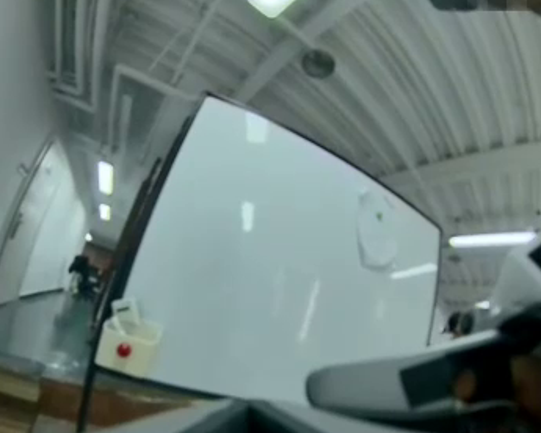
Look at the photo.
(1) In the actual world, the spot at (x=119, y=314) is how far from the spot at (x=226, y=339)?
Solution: around 28 centimetres
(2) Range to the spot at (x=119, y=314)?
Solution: around 43 centimetres
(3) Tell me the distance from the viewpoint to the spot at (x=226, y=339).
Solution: around 55 centimetres
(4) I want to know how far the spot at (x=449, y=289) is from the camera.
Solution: around 373 centimetres
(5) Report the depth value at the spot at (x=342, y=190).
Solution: around 87 centimetres
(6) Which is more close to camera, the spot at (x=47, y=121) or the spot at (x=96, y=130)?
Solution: the spot at (x=47, y=121)
